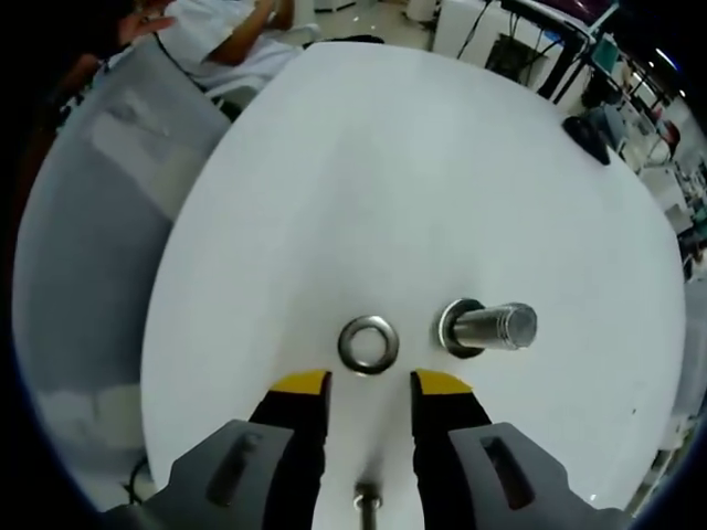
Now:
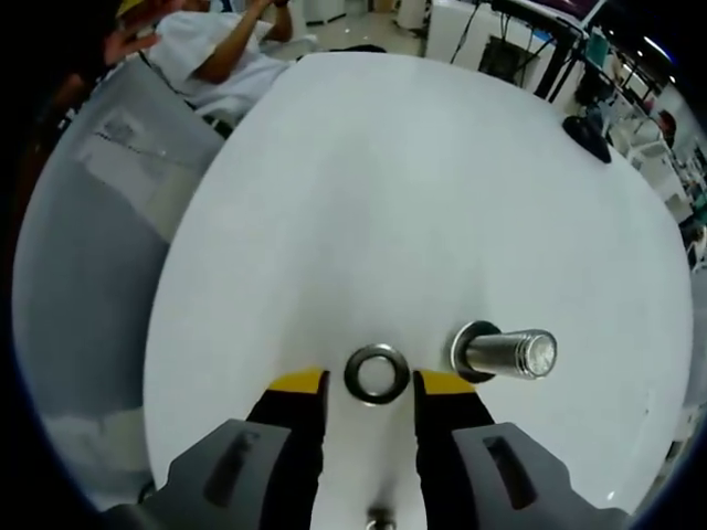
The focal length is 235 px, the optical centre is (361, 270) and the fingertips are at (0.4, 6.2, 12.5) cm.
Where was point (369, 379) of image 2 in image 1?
[361, 349]
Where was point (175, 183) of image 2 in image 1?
[180, 163]
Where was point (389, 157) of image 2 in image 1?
[391, 147]
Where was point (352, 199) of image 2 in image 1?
[353, 184]
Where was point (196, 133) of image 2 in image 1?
[204, 114]
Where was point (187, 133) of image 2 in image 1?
[195, 114]
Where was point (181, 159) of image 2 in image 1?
[188, 140]
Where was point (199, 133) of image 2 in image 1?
[208, 114]
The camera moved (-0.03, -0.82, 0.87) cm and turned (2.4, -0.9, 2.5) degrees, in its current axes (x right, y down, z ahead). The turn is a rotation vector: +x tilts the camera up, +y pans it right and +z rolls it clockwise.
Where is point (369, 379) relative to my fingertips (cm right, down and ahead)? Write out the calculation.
Same point in image 1: (361, 349)
Lens distortion: too large to triangulate
Depth by eye ~ 12.0 cm
Right of the camera ~ 0.4 cm
Down from the camera ~ 6.1 cm
Offset = (right, down, depth) - fingertips = (0.4, 6.1, 12.0) - (0.4, 6.2, 12.5) = (0.0, -0.1, -0.5) cm
Would closing now pinch that exact spot? yes
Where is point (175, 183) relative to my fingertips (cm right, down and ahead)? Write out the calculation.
Same point in image 1: (180, 163)
Lens distortion: too large to triangulate
Depth by eye ~ 16.1 cm
Right of the camera ~ -17.9 cm
Down from the camera ~ -8.3 cm
Offset = (right, down, depth) - fingertips = (-17.9, -8.3, 16.1) - (0.4, 6.2, 12.5) = (-18.3, -14.5, 3.6) cm
Would closing now pinch that exact spot? no
